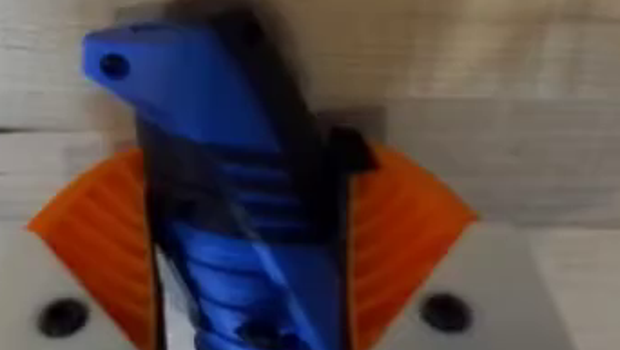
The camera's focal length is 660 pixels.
> what is distance of pixel <406, 49> to the camera
(in centimetres)
19.6 cm.
> what is distance of pixel <356, 48> to the camera
(in centimetres)
19.3 cm.
> what is distance of pixel <446, 149> to the camera
(in centimetres)
21.5 cm.
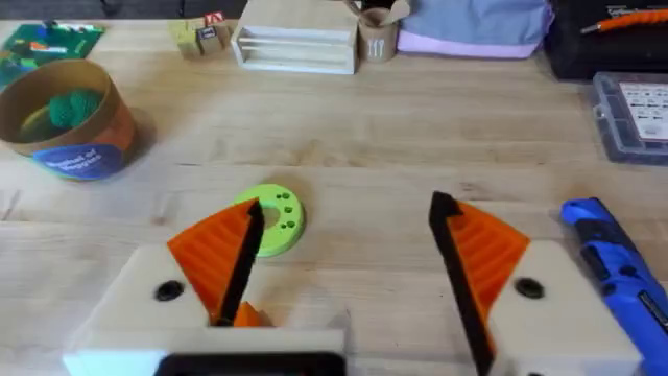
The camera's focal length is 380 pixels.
> what is distance of the disc at pixel <273, 218> to the camera
(in centimetres)
45.1 cm.
> what is distance of pixel <268, 187> to the camera
(in centimetres)
46.7 cm.
> what is distance of pixel <570, 59> to the camera
(in centimetres)
52.9 cm.
